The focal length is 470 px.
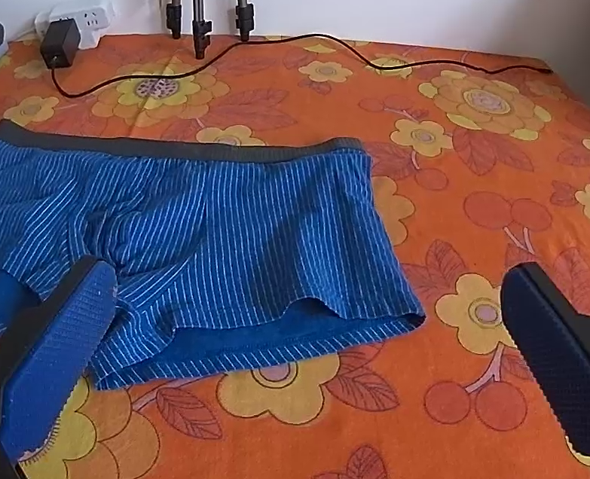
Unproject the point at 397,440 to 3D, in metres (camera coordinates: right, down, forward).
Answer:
(0.055, 0.116, 0.241)

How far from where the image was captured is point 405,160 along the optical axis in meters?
0.43

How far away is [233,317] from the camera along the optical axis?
0.29 m

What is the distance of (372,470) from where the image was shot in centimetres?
22.8

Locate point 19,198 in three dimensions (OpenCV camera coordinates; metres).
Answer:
(-0.240, -0.023, 0.355)

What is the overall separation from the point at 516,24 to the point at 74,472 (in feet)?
2.55

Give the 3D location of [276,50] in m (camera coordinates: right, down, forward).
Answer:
(-0.027, -0.260, 0.606)

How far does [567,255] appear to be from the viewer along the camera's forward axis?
34.3cm

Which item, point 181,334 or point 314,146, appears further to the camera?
point 314,146

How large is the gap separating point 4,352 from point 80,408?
0.657ft

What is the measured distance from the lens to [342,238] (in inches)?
13.63

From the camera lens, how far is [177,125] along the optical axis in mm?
457

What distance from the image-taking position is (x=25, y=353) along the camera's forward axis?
7.3 cm

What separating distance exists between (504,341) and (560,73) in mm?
607

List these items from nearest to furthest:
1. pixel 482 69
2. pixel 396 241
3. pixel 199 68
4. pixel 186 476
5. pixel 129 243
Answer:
pixel 186 476
pixel 129 243
pixel 396 241
pixel 199 68
pixel 482 69

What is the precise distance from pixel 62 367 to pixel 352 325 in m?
0.23

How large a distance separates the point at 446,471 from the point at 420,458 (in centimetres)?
1.7

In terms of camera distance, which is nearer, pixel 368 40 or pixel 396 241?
pixel 396 241

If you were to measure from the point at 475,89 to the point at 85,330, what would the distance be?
578mm

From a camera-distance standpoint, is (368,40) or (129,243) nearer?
(129,243)

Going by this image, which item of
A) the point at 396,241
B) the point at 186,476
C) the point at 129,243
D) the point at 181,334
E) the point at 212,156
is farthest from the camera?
the point at 212,156

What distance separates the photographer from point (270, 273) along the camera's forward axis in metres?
0.32

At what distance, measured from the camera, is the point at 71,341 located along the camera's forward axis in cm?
9.1
